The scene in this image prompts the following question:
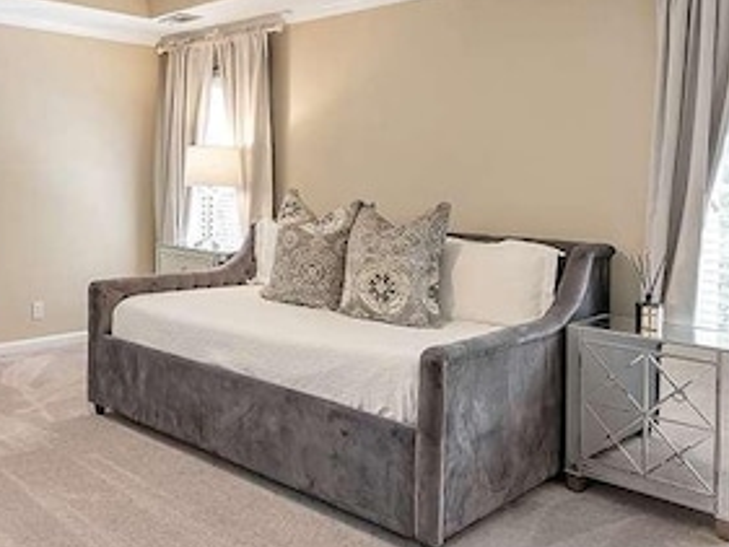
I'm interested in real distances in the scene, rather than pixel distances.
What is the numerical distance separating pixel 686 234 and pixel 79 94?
3.98 meters

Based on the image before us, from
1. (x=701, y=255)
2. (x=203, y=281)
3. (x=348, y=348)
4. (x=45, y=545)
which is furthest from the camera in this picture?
(x=203, y=281)

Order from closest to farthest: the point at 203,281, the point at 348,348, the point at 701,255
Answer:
the point at 348,348 → the point at 701,255 → the point at 203,281

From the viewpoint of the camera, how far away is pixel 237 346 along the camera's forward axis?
3.41 meters

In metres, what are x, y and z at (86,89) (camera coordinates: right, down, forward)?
(-2.09, -1.38, 5.30)

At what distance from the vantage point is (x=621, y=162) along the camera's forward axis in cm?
387

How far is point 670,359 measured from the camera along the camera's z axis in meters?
3.36

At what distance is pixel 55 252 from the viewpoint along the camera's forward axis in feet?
17.3

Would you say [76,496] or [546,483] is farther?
[546,483]

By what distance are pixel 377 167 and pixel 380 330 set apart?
5.07ft

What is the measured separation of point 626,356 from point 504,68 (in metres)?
1.63

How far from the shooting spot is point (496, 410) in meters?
3.12

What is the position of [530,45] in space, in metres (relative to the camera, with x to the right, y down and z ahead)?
(0.83, -1.20, 4.06)

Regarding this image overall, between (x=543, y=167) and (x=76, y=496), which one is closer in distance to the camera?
(x=76, y=496)

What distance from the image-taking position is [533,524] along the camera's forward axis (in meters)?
3.21

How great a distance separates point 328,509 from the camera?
10.4 feet

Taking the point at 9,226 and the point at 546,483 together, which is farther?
the point at 9,226

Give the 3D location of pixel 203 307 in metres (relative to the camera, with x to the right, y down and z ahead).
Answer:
(-0.83, 0.17, 3.81)

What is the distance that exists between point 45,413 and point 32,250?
161 cm

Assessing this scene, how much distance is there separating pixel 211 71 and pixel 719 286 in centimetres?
343

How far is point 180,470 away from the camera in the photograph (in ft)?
11.2

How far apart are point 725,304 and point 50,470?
3.03 metres

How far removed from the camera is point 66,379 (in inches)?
181
